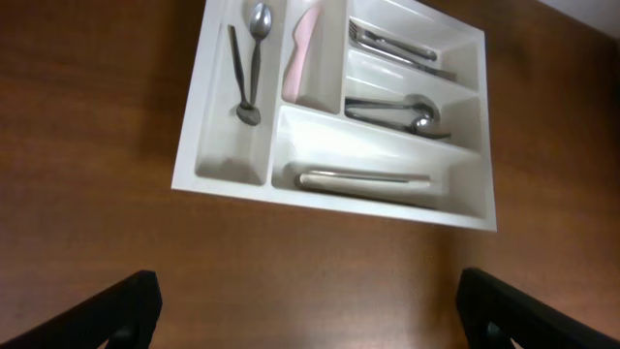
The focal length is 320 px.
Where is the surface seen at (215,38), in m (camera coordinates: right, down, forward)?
(-0.104, -0.150, 0.342)

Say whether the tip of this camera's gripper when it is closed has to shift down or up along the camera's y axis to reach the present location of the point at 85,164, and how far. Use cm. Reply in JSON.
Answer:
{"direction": "up", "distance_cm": 4.5}

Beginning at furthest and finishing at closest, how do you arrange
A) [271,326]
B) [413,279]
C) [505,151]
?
[505,151]
[413,279]
[271,326]

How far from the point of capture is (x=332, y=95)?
406 mm

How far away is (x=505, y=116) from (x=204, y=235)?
566mm

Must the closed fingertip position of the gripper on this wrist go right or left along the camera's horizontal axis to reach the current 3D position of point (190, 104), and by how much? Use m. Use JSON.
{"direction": "left", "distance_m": 0.121}

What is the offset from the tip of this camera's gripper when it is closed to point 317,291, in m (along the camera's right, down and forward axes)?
(0.008, 0.106, 0.284)

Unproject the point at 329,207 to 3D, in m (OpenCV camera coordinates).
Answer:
(0.021, 0.036, 0.351)

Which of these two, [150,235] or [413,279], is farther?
[413,279]

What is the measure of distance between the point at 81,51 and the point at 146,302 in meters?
0.356

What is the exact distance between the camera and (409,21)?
0.489 metres

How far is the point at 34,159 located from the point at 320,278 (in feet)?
1.055

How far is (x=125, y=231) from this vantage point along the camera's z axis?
315 millimetres

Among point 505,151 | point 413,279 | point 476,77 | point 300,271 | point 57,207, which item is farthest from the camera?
point 505,151

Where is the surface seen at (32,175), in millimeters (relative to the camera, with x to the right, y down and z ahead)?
(-263, 1, 294)

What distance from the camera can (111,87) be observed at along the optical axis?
0.336 meters

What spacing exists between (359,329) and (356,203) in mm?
162

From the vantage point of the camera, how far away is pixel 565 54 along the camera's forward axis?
71.8 centimetres

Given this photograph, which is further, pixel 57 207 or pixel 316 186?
pixel 316 186

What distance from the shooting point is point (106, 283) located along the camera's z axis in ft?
0.984

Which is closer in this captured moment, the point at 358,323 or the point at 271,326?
the point at 271,326

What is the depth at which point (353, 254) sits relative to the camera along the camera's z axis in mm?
408

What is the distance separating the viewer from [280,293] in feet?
1.188

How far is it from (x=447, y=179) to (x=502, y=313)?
0.451 m

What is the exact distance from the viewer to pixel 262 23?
40.2cm

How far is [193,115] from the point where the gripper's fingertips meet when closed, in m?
0.266
